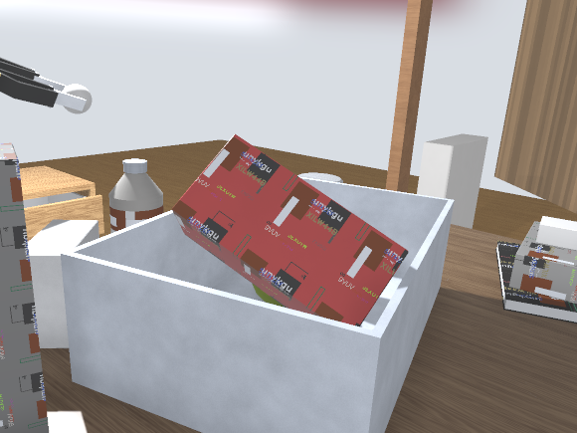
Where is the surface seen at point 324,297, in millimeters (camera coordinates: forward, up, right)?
(383, -62, 28)

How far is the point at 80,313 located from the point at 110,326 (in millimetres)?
32

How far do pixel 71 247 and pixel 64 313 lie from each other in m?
0.062

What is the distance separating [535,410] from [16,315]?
1.379 feet

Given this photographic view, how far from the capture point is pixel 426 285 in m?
0.495

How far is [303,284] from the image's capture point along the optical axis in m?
0.385

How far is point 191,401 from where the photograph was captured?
0.378 m

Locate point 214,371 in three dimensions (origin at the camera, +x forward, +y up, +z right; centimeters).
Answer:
(36.1, -11.3, -5.4)

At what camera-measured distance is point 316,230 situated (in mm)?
400

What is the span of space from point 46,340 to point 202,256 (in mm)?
186

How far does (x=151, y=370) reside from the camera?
0.387 metres

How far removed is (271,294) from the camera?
0.438 m

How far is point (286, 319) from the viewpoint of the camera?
0.324 metres

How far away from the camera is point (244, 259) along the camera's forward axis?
1.276ft

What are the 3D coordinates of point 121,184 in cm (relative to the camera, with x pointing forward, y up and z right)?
(63.6, 4.0, -21.3)

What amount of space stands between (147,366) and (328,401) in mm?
150

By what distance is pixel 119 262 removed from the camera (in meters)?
0.453

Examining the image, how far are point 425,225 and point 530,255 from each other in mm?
132
